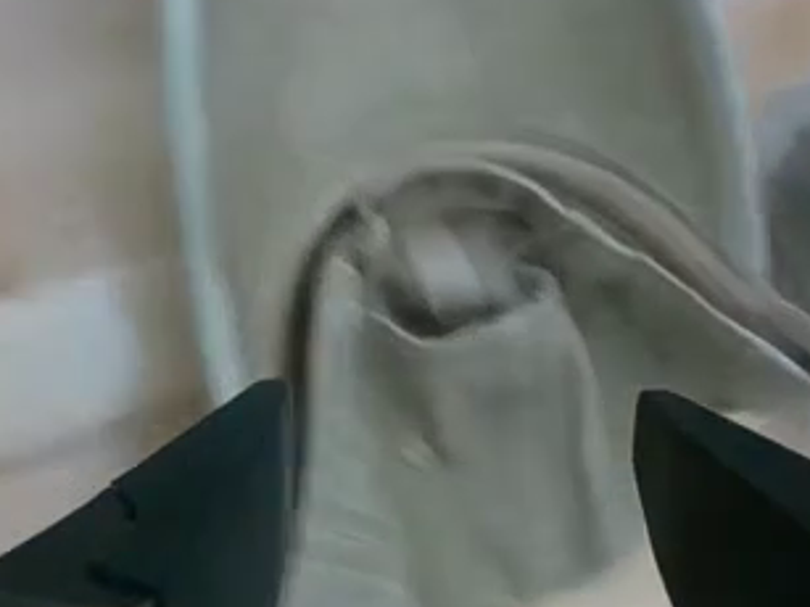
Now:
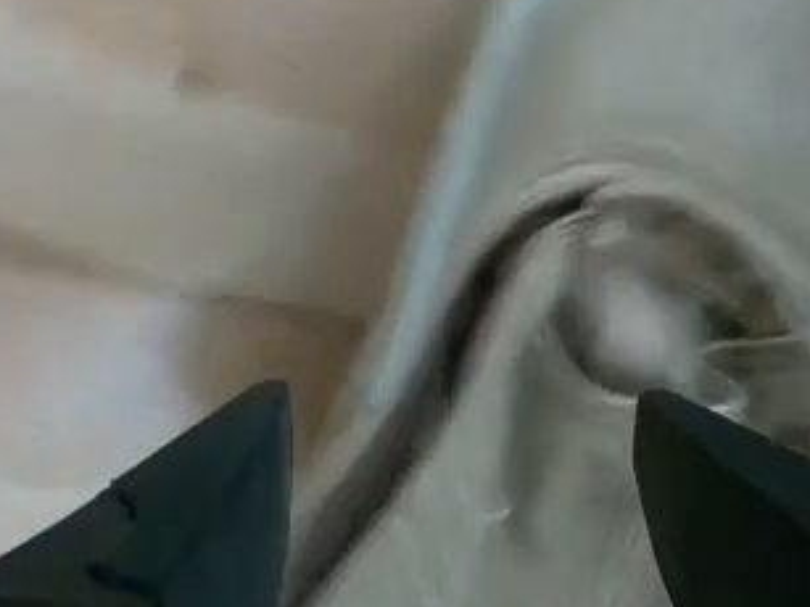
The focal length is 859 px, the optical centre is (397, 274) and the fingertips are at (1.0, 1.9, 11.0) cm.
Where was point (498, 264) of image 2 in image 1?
[309, 290]
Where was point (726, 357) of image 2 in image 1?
[526, 251]
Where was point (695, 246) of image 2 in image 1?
[460, 186]
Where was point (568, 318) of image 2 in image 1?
[395, 293]
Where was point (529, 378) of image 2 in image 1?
[381, 357]
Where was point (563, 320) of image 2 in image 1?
[390, 298]
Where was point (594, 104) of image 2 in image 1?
[319, 132]
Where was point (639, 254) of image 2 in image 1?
[423, 211]
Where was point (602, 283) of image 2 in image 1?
[405, 252]
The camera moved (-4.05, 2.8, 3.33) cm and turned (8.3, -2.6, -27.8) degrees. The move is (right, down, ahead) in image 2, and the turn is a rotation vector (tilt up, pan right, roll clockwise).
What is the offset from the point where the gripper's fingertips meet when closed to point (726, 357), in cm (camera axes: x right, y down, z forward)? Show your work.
Match in image 1: (526, 251)
Lens distortion: small
Without the rotation = (526, 251) rotated by (-8.3, 2.6, 27.8) degrees = (532, 445)
Parallax in x = 532 - 726 = -194 px
Pixels from centre = 532 - 397 = 135 px
Depth = (focal length * move right - pixels from centre * move ahead) / parallax = (859 * (-4.05) - 135 * 3.33) / (-194) = (-3478.95 - 449.55) / (-194) = -3928.5 / (-194) = 20.2 cm
Right of the camera = (x - centre x) * depth / focal length = (726 - 397) * 20.2 / 859 = 7.7 cm
Down from the camera = (y - centre y) * depth / focal length = (357 - 274) * 20.2 / 859 = 2.0 cm
Offset = (right, down, depth) - fingertips = (7.7, 2.0, 20.2) - (1.0, 1.9, 11.0) = (6.7, 0.1, 9.2) cm
Between the fingers? no
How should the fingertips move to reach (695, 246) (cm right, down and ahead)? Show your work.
Match in image 1: (460, 186)
Lens distortion: small
Without the rotation = (460, 186) rotated by (-8.3, 2.6, 27.8) degrees = (502, 355)
Parallax in x = 502 - 695 = -193 px
Pixels from centre = 502 - 397 = 105 px
Depth = (focal length * move right - pixels from centre * move ahead) / parallax = (859 * (-4.05) - 105 * 3.33) / (-193) = (-3478.95 - 349.65) / (-193) = -3828.6 / (-193) = 19.8 cm
Right of the camera = (x - centre x) * depth / focal length = (695 - 397) * 19.8 / 859 = 6.9 cm
Down from the camera = (y - centre y) * depth / focal length = (246 - 274) * 19.8 / 859 = -0.6 cm
Offset = (right, down, depth) - fingertips = (6.9, -0.6, 19.8) - (1.0, 1.9, 11.0) = (5.9, -2.5, 8.8) cm
Between the fingers? no
